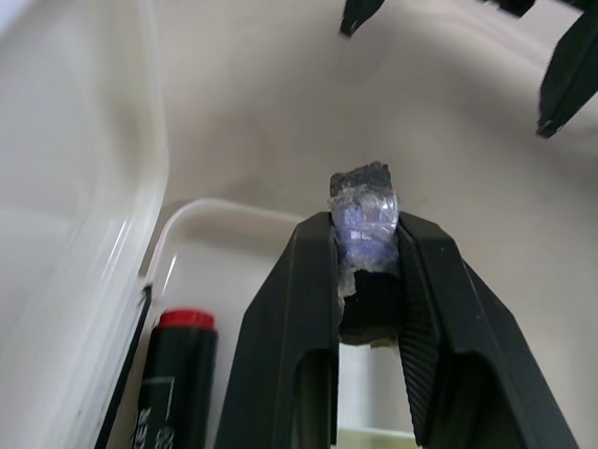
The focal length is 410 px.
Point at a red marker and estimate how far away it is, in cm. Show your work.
Position in the image: (176, 376)
Opposite edges: (142, 376), (211, 384)
Apparent size = √((211 − 142)² + (384 − 376)²) = 69 px
Actual size ≈ 1.9 cm
Depth = focal length × actual size / apparent size = 410 × 1.9 / 69 = 11.3 cm
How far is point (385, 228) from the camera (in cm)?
8.6
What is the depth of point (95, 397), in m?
0.111
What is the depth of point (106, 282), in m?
0.125
